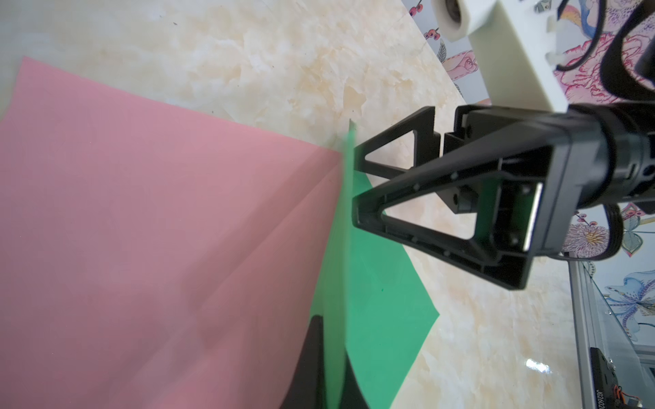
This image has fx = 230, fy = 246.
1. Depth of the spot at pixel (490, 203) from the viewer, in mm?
In this image, the depth of the spot at pixel (490, 203) is roughly 96 mm.
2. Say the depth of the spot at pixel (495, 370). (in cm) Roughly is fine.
The camera sees the spot at pixel (495, 370) at a depth of 23 cm.
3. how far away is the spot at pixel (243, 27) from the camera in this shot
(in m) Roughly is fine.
Relative to the camera, the spot at pixel (243, 27) sits at a depth of 0.19 m.
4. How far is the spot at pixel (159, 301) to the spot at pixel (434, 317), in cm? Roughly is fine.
Going straight from the spot at pixel (159, 301) to the spot at pixel (434, 317) covers 21 cm.
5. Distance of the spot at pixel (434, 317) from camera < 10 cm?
No
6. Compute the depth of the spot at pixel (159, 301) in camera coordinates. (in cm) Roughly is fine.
The camera sees the spot at pixel (159, 301) at a depth of 11 cm.
